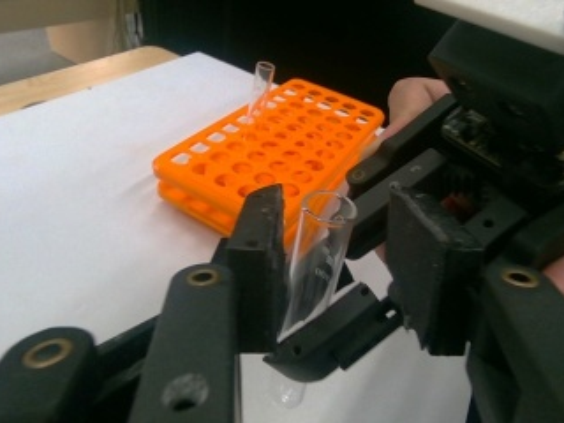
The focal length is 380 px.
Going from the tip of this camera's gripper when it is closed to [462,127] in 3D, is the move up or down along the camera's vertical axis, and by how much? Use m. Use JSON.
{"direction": "up", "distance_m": 0.036}

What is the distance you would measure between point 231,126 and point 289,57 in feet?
3.04

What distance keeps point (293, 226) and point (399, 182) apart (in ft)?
0.53

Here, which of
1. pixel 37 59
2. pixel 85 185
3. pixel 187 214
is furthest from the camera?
pixel 37 59

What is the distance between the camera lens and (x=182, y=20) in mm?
1347

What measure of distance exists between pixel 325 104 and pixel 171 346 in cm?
39.7

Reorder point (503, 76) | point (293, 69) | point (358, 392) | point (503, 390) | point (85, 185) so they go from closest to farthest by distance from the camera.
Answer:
point (503, 390) < point (503, 76) < point (358, 392) < point (85, 185) < point (293, 69)

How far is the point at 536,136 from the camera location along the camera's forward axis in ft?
0.33

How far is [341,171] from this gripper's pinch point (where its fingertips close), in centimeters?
24.6

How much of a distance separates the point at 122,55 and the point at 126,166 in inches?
12.84

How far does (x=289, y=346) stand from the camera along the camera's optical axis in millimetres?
114

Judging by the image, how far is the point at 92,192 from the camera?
340 mm

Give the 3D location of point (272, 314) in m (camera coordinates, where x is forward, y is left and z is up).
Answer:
(0.079, 0.002, -0.021)

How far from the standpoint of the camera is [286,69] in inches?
48.37

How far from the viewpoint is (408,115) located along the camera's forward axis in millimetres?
152

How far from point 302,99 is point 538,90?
0.36m

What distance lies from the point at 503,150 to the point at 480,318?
70mm

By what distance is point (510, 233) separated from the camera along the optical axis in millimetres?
109

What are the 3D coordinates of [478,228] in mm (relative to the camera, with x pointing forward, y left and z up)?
(112, -59, -5)

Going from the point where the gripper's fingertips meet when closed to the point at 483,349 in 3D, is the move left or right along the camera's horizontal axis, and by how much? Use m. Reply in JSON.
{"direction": "right", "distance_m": 0.023}

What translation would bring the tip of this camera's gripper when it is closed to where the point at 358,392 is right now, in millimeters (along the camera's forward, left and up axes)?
(127, -34, -107)

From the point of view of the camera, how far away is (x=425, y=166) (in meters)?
0.13

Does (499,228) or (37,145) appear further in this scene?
(37,145)

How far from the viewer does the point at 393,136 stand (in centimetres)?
14.5

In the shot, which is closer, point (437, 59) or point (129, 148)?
point (437, 59)

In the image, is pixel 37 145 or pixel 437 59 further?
pixel 37 145

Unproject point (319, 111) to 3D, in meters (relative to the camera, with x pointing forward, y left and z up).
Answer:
(0.405, -0.040, 0.106)
